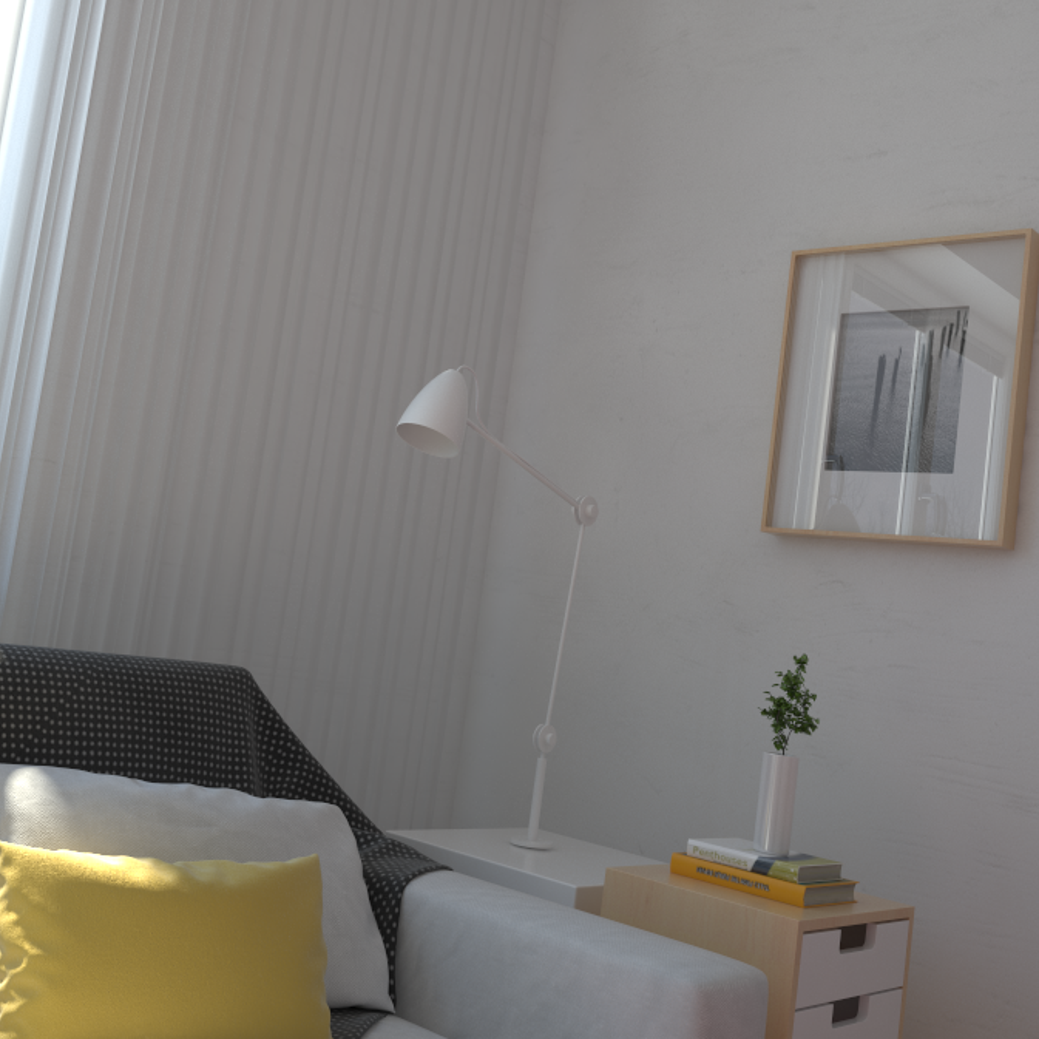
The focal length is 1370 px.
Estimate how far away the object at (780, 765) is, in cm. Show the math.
Edges: (794, 656), (782, 857)
True size: about 29.0 cm
Size in the image = sqrt((794 - 782)^2 + (857 - 656)^2) = 201 px
Distance = focal length * true size / size in the image = 1370 * 29.0 / 201 = 197.7 cm
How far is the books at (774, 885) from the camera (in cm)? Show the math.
Edges: (670, 869), (853, 898)
True size: about 26.6 cm
Size in the image = sqrt((853 - 670)^2 + (898 - 869)^2) = 185 px
Distance = focal length * true size / size in the image = 1370 * 26.6 / 185 = 197.0 cm
